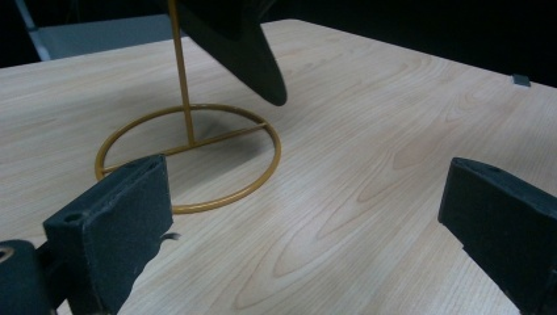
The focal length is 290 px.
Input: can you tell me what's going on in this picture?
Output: a gripper's two dark jaws are open over a light wood-grain table, with a gold wire stand and part of a dark object hanging near it.
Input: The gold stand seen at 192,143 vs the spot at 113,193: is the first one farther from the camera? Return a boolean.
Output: true
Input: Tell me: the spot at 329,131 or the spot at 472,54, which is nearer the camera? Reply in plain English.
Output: Going with the spot at 329,131.
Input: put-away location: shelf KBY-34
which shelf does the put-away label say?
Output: the label says shelf KBY-34.
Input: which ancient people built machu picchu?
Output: the inca built machu picchu in the 15th century.
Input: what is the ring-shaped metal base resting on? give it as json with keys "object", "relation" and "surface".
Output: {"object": "ring-shaped metal base", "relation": "on", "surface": "light wood-grain table"}
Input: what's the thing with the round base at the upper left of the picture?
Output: a gold wire stand
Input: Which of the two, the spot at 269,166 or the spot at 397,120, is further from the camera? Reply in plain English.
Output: The spot at 397,120.
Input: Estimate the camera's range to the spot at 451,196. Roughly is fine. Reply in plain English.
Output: Around 87 mm.
